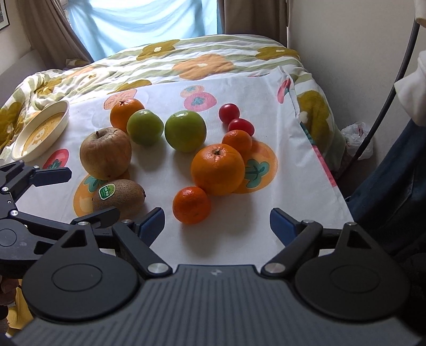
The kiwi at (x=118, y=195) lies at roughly 19 cm from the camera.
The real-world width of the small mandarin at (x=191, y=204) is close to 4 cm.
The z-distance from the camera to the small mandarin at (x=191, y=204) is 18 cm.
